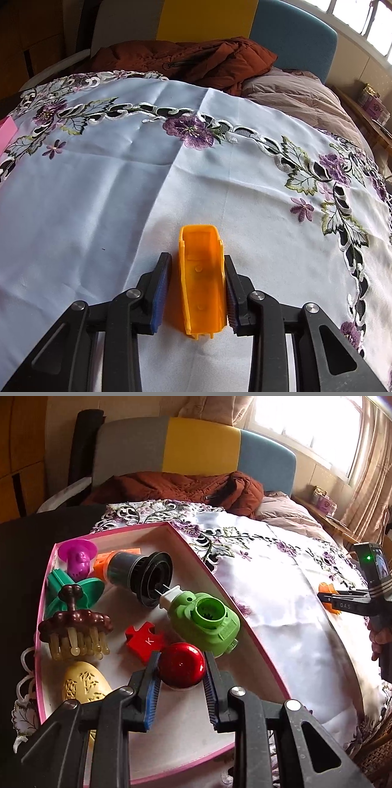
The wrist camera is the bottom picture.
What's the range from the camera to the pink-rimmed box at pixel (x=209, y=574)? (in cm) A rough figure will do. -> Measured from the camera, the pink-rimmed box at pixel (x=209, y=574) is 21 cm away.
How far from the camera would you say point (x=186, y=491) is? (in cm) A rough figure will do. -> In this image, the depth of point (x=186, y=491) is roughly 64 cm.
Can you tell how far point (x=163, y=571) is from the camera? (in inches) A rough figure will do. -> Point (x=163, y=571) is at a depth of 8 in.
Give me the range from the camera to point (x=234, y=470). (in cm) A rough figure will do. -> The camera is separated from point (x=234, y=470) by 80 cm.
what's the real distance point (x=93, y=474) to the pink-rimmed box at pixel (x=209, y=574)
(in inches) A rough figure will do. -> The distance separating point (x=93, y=474) and the pink-rimmed box at pixel (x=209, y=574) is roughly 38 in.
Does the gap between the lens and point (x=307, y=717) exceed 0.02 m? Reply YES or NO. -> YES
